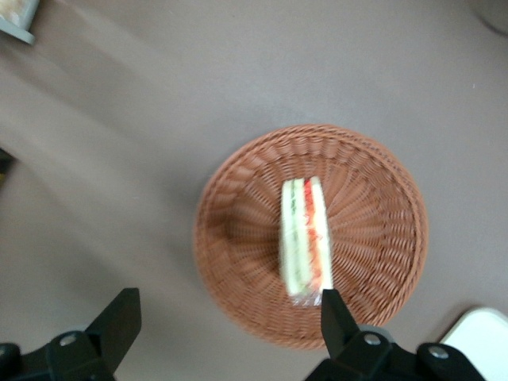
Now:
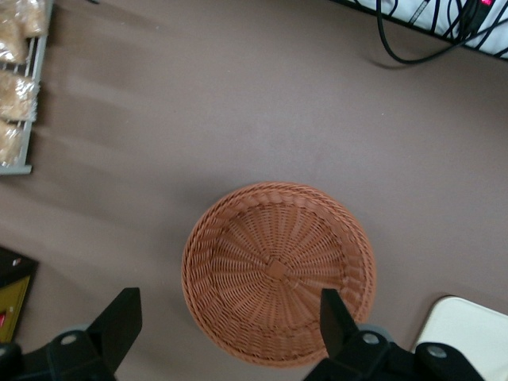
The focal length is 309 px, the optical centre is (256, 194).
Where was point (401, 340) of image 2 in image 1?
[416, 344]
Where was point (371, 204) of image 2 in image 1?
[430, 187]
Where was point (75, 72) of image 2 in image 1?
out of view
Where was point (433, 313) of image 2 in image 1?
[462, 321]
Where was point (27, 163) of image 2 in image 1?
[30, 30]
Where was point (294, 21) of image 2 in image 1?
out of view
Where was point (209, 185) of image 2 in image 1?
[252, 117]
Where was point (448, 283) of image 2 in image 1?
[485, 295]
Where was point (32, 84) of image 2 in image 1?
out of view
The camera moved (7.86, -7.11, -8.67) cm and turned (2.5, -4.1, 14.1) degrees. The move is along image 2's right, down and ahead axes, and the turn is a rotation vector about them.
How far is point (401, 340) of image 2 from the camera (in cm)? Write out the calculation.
Same point in image 1: (416, 344)
Lens distortion: small
Without the rotation = (416, 344) rotated by (-2.5, 4.1, -14.1) degrees = (485, 319)
Shift in x = 485 - 401 = 84 px
Pixels from centre = 485 - 256 = 229 px
Depth = (focal length × move right - pixels from centre × move ahead) / shift = (309 × 7.86 - 229 × (-8.67)) / 84 = (2428.74 - (-1985.43)) / 84 = 4414.17 / 84 = 52.5 cm
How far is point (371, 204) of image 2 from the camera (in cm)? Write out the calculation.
Same point in image 1: (430, 187)
Lens distortion: small
Without the rotation = (430, 187) rotated by (-2.5, 4.1, -14.1) degrees = (454, 154)
Shift in x = 454 - 371 = 83 px
Pixels from centre = 454 - 256 = 198 px
Depth = (focal length × move right - pixels from centre × move ahead) / shift = (309 × 7.86 - 198 × (-8.67)) / 83 = (2428.74 - (-1716.66)) / 83 = 4145.4 / 83 = 49.9 cm
